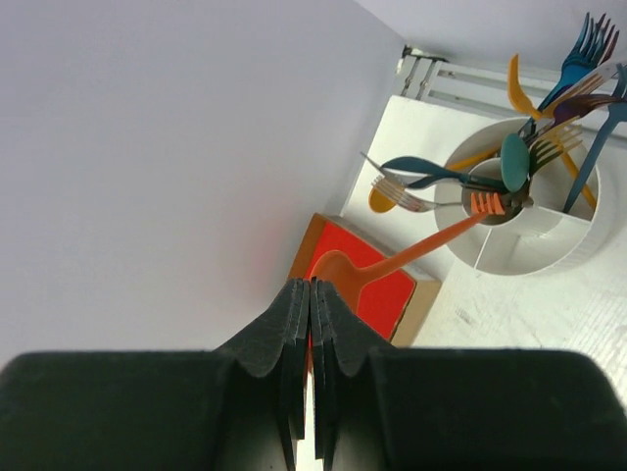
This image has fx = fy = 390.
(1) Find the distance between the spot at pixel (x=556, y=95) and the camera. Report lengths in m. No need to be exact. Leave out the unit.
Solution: 0.30
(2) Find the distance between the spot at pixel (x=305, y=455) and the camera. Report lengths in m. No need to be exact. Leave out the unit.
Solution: 0.64
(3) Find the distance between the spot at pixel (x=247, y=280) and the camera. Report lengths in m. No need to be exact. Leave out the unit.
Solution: 0.60
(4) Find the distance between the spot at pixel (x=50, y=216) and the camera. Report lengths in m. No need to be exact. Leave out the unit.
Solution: 0.39
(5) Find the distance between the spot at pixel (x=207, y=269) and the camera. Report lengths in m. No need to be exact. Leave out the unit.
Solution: 0.54
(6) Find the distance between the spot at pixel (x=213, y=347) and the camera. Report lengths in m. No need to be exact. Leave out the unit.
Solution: 0.62
